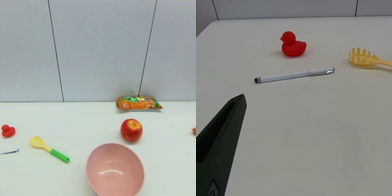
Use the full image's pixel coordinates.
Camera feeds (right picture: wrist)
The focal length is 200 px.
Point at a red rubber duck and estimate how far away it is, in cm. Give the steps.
Position in the image: (292, 45)
Edge pixels: (280, 37), (302, 54)
Span in the image = √((302 - 280)² + (54 - 37)²) = 28 px
True span ≈ 5.2 cm
Depth = focal length × true span / span in the image = 200 × 5.2 / 28 = 37.1 cm
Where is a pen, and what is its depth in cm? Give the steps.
Position in the image: (295, 75)
Edge pixels: (254, 81), (334, 70)
Span in the image = √((334 - 254)² + (81 - 70)²) = 81 px
True span ≈ 14.1 cm
Depth = focal length × true span / span in the image = 200 × 14.1 / 81 = 34.8 cm
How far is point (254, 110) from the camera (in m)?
0.28
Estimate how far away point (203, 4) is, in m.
0.55
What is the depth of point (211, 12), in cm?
56.1
